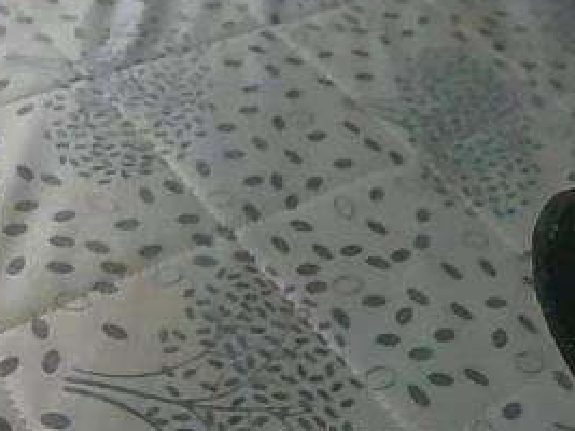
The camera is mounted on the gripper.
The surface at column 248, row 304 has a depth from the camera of 0.31 metres.
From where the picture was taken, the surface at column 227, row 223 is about 0.33 metres away.
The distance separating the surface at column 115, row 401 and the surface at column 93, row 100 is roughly 0.14 metres.
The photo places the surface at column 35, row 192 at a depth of 0.32 metres.
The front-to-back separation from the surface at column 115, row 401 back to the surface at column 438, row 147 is 0.12 metres.
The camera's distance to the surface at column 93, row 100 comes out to 0.36 metres.
